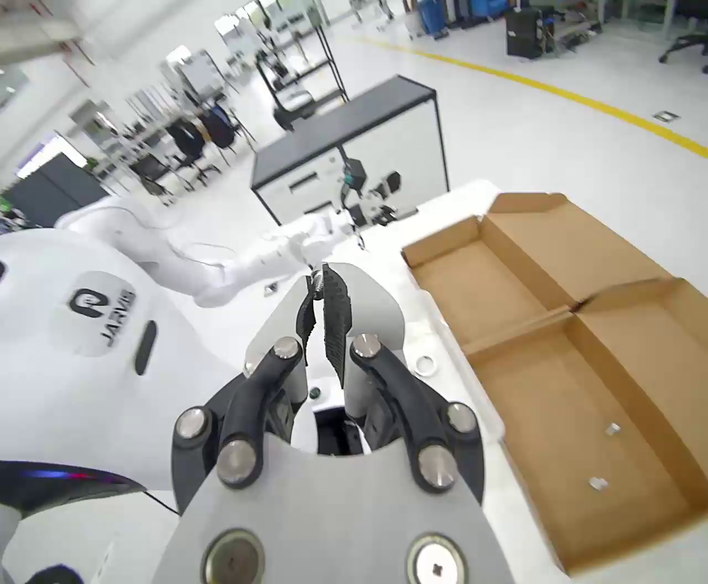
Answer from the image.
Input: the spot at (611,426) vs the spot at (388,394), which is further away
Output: the spot at (611,426)
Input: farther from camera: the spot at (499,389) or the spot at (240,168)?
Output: the spot at (240,168)
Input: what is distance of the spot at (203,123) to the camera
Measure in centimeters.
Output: 298.6 cm
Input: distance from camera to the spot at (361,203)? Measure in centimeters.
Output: 58.0 cm
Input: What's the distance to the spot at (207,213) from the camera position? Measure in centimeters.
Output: 298.0 cm
